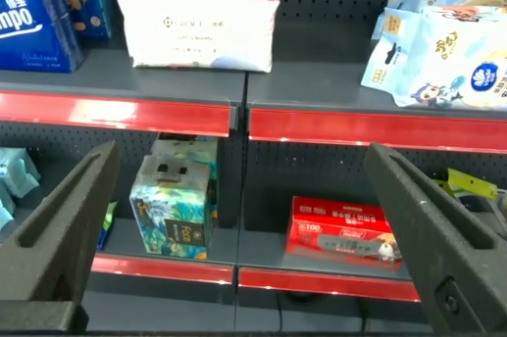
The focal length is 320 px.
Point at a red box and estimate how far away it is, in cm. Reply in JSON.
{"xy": [339, 232], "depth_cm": 62.9}
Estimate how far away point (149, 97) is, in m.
0.407
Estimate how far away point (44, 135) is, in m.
0.804
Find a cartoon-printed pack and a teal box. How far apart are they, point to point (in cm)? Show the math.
Cartoon-printed pack: pixel (446, 66), depth ≈ 35.9 cm
Teal box: pixel (169, 189), depth ≈ 57.1 cm
Difference across the image ≈ 37.4 cm
Depth difference = 57.1 - 35.9 = 21.2 cm
Distance = √(difference across the image² + depth difference²) = √(37.4² + 21.2²) = 43.0 cm
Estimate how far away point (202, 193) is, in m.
0.568
